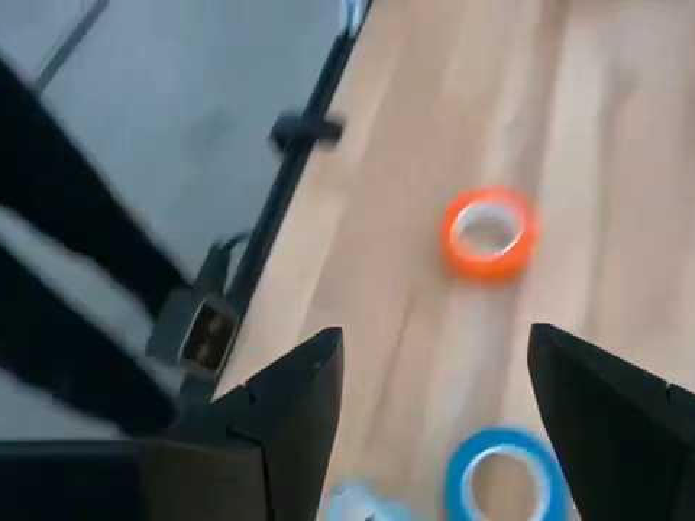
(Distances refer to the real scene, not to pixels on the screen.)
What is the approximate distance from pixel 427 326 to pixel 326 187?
14.0cm

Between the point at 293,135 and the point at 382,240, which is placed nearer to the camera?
the point at 382,240

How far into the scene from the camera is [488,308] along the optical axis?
0.303 meters

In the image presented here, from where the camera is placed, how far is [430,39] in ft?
1.383

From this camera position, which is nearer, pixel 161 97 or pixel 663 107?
pixel 663 107

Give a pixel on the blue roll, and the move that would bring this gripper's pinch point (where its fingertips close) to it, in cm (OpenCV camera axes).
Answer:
(506, 478), offset (7.0, 10.5, 15.1)

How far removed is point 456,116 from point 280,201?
0.159 m

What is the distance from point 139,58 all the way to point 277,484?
2.060 m

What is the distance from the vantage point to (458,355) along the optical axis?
0.966 feet

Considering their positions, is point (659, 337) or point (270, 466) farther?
point (659, 337)

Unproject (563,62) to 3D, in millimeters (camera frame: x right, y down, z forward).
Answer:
(182, -166, 378)

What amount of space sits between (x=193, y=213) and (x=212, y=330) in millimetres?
1169

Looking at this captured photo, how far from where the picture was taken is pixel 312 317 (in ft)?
1.080

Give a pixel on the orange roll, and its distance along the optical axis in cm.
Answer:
[488,230], 30.6 cm

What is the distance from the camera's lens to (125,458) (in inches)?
1.43

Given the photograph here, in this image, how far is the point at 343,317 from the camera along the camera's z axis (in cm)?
32.4

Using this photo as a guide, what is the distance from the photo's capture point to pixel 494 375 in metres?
0.284

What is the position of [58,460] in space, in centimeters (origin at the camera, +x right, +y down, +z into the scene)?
(-2.2, 1.5, 3.7)

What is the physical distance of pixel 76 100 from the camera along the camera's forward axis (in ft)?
5.926
